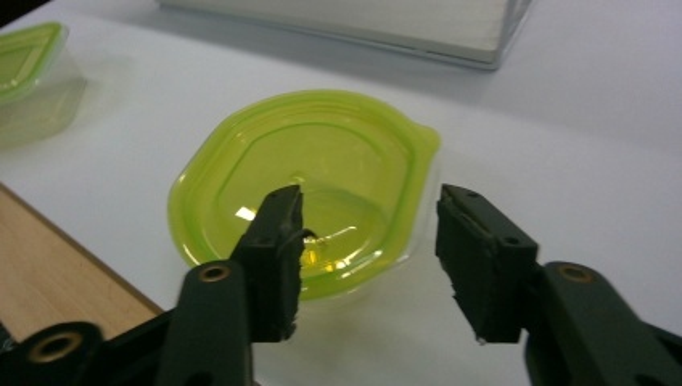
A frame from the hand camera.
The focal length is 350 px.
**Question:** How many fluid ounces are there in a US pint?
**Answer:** There are 16 US fluid ounces in a US pint.

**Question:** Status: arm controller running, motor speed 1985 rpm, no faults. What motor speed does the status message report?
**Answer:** 1985 rpm

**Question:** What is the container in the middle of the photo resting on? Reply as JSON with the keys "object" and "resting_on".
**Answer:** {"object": "container", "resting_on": "white surface"}

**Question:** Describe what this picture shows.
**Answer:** Two black gripper fingers reach toward a clear container with a yellow-green lid on a white surface, with part of another green-lidded container at the left and a pale, flat-sided object at the top.

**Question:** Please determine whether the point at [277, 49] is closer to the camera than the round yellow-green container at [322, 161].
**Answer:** no

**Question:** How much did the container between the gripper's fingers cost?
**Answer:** The photo can't show what the container cost.

